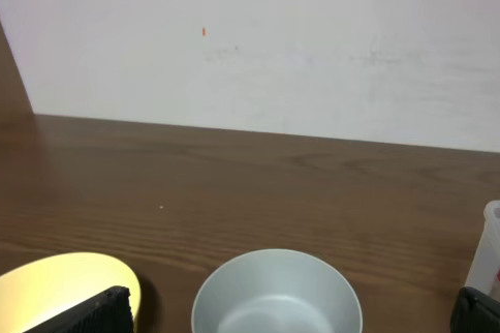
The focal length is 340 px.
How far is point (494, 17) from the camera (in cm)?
48.3
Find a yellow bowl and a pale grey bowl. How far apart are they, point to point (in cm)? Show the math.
Yellow bowl: at (35, 291), depth ≈ 26.4 cm
Pale grey bowl: at (277, 319), depth ≈ 28.2 cm
Offset in the image plane ≈ 19.4 cm
Depth offset = 28.2 - 26.4 = 1.8 cm
Distance = √(offset in the image plane² + depth offset²) = √(19.4² + 1.8²) = 19.5 cm
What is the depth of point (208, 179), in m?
0.473
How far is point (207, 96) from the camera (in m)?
0.590
